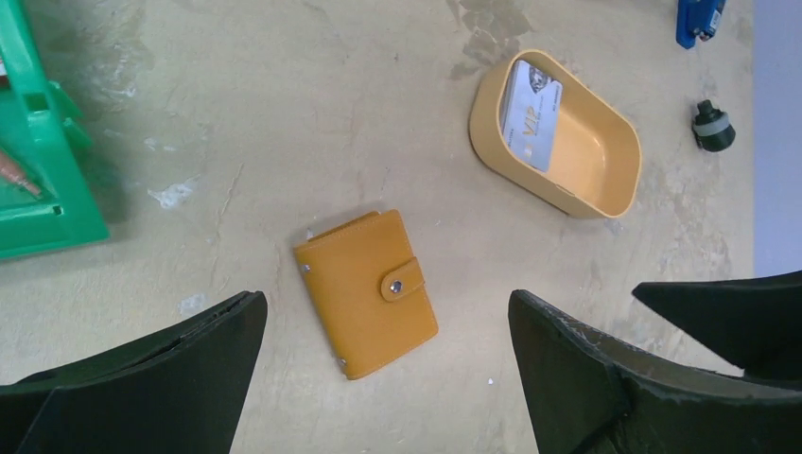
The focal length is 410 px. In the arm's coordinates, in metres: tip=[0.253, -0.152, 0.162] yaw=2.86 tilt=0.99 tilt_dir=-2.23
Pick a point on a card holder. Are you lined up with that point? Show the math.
Card holder: at (357, 262)
Spot straight below the gripper: (287, 279)
Error right in the picture ≈ 0.043 m
Error up in the picture ≈ 0.013 m
Picture right, in the arm's axes = (cos(yaw), sin(yaw)) = (cos(2.86), sin(2.86)) = (-0.961, 0.278)
Picture up, in the arm's axes = (-sin(yaw), cos(yaw)) = (-0.278, -0.961)
Move = error right × picture right + error up × picture up = 0.043 × (-0.961, 0.278) + 0.013 × (-0.278, -0.961) = (-0.045, -0.001) m
Goal = tip + move = (0.253, -0.152) + (-0.045, -0.001) = (0.208, -0.153) m
Distance to move = √((-0.045)² + (-0.001)²) = 0.045 m
Lined up (within 0.02 m)? 0.045 ≥ 0.02, so no
